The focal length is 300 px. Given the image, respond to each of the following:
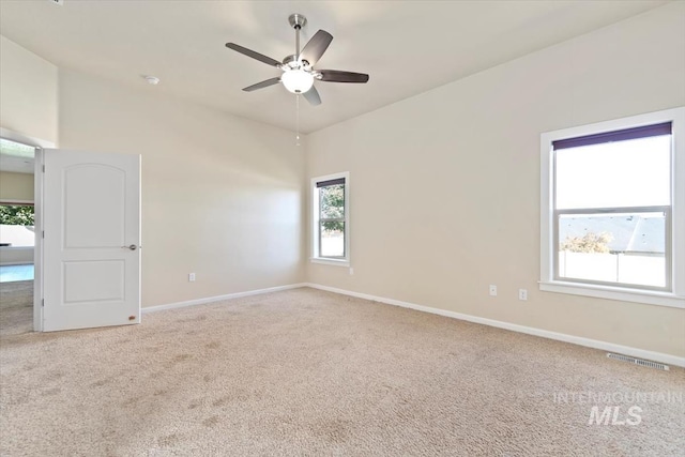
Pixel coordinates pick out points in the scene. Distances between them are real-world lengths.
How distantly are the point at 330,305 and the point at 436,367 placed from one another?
6.99 ft

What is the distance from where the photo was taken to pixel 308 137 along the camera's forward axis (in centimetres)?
575

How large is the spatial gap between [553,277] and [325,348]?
7.90ft

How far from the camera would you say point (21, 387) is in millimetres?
2117

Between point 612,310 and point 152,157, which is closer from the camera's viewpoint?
point 612,310

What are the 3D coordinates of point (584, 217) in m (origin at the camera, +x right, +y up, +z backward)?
(2.40, 0.11, -2.97)

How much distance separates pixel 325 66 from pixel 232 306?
3.35m

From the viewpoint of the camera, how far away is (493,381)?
7.25 feet

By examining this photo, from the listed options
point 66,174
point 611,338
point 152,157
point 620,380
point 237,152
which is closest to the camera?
point 620,380

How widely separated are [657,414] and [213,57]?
15.0 ft

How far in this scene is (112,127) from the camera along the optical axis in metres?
3.78

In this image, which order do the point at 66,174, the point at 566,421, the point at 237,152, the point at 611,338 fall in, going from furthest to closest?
the point at 237,152 > the point at 66,174 > the point at 611,338 > the point at 566,421

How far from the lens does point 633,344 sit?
2.62 m

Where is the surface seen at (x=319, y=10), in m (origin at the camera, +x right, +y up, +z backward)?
(-0.19, 1.78, -2.45)

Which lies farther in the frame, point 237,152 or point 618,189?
point 237,152

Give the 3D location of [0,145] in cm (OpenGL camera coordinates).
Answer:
(-615, 150, -540)

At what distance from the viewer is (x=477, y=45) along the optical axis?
297 cm

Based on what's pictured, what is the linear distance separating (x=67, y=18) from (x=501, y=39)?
12.8ft

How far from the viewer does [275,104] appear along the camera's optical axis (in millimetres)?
4344

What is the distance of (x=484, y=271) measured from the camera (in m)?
3.51

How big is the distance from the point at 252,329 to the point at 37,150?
302 cm

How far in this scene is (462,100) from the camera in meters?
3.67

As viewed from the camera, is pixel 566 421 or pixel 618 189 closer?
pixel 566 421
